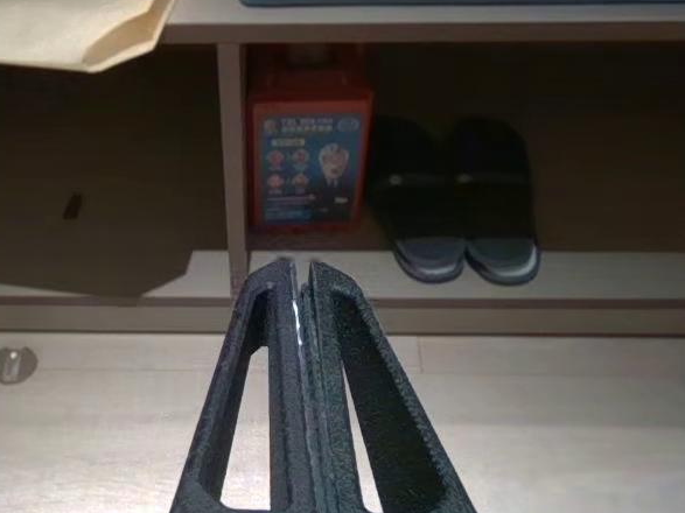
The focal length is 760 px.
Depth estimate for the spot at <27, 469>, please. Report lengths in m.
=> 0.78 m
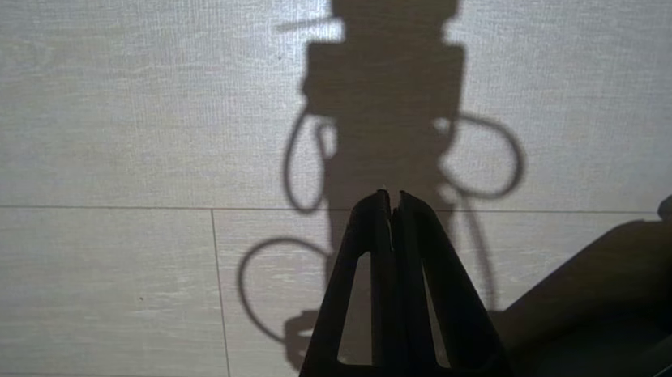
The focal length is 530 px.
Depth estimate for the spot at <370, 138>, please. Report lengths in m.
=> 0.46 m
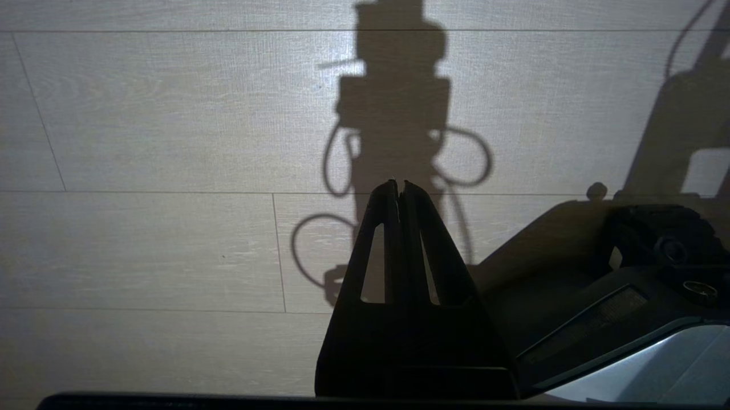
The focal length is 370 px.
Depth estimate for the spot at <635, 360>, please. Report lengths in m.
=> 0.28 m
